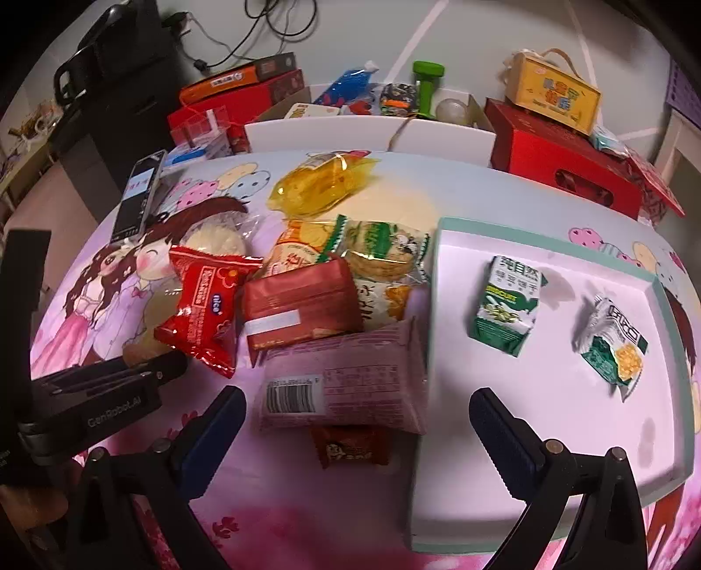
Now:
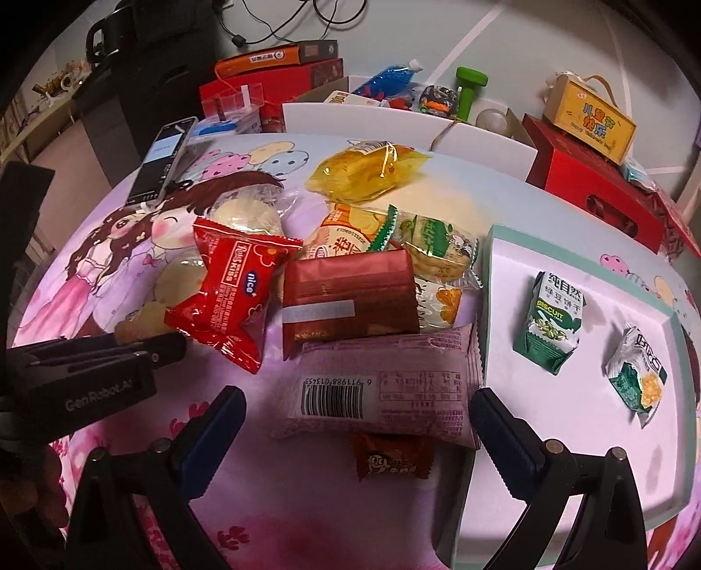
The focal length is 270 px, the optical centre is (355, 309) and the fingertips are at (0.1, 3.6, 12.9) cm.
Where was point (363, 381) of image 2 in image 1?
[311, 379]
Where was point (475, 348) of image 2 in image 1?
[415, 340]
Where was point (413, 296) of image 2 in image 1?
[353, 299]
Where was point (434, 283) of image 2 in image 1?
[382, 283]
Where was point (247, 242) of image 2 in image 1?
[212, 266]
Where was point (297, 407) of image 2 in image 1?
[265, 407]
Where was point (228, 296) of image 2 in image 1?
[198, 316]
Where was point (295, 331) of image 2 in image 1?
[255, 341]
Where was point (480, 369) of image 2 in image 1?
[422, 359]
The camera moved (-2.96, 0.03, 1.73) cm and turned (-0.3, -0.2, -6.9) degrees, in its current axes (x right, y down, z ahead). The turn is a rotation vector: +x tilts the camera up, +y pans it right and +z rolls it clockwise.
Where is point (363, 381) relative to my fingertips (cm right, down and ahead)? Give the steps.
Same point in image 1: (311, 379)
Lens distortion: small
With the camera's turn undone = (311, 379) rotated by (0.3, 0.2, 6.9) degrees = (304, 372)
Shift in x = 304 - 363 = -59 px
Pixels from centre = 304 - 355 = -51 px
Depth = (focal length * move right - pixels from centre * move ahead) / shift = (270 * (-2.96) - (-51) * 1.73) / (-59) = (-799.2 - (-88.23)) / (-59) = -710.97 / (-59) = 12.1 cm
Right of the camera = (x - centre x) * depth / focal length = (363 - 355) * 12.1 / 270 = 0.4 cm
Down from the camera = (y - centre y) * depth / focal length = (381 - 309) * 12.1 / 270 = 3.2 cm
From the fingertips = (right, down, depth) - fingertips = (0.4, 3.2, 12.1) - (0.1, 3.6, 12.9) = (0.3, -0.4, -0.8) cm
Between the fingers? yes
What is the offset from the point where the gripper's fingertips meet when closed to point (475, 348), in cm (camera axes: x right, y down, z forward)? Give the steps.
Same point in image 1: (415, 340)
Lens distortion: too large to triangulate
Depth ~ 12.0 cm
Right of the camera ~ 5.8 cm
Down from the camera ~ 1.9 cm
From the fingertips = (right, down, depth) - fingertips = (5.8, 1.9, 12.0) - (0.1, 3.6, 12.9) = (5.7, -1.7, -0.9) cm
Between the fingers? no
